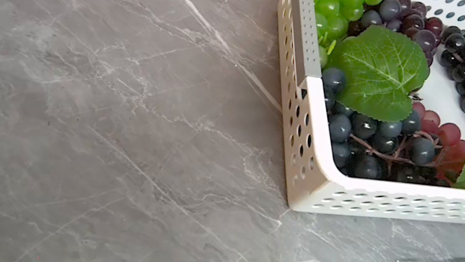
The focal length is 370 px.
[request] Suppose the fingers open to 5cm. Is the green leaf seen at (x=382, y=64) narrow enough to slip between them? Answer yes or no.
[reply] no
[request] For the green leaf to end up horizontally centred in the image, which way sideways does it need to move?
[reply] left
